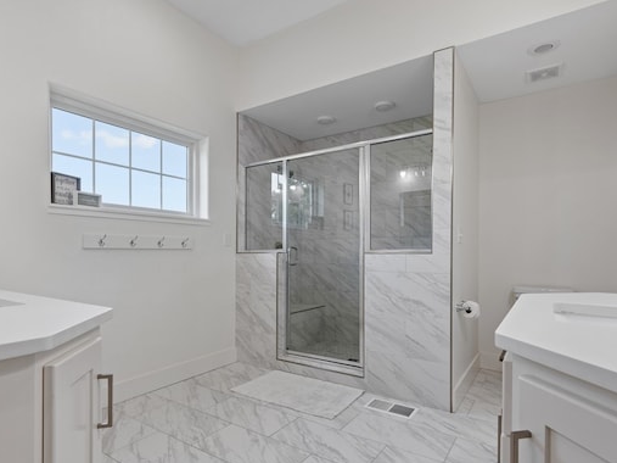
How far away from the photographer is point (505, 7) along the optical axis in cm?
213

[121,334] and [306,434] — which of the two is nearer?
[306,434]

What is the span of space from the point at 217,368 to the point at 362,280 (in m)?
1.48

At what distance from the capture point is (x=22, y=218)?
2015mm

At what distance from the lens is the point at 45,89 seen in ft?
7.00

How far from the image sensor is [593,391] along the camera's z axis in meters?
0.56

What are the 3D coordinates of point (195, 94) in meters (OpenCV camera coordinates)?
(-0.94, -1.14, 3.03)

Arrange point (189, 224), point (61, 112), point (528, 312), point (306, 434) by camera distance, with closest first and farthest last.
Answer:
point (528, 312), point (306, 434), point (61, 112), point (189, 224)

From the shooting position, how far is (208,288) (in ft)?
10.1

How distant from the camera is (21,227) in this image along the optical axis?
2.01 meters

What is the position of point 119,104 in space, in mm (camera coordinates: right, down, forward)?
(-1289, -867, 2507)

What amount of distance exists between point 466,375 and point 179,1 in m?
3.57

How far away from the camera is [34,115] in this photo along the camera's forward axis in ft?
6.85

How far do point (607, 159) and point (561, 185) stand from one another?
1.12 ft

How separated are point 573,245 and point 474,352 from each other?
3.80 ft

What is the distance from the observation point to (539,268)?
288 cm

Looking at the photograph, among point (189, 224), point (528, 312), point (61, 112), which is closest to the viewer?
point (528, 312)

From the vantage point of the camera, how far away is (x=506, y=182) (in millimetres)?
3028

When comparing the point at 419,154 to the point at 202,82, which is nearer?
the point at 419,154

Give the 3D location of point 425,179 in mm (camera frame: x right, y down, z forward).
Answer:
(876, -384, 2659)

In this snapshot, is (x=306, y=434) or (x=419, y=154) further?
(x=419, y=154)

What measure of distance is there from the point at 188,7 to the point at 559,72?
9.38ft

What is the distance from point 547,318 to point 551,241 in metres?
2.33
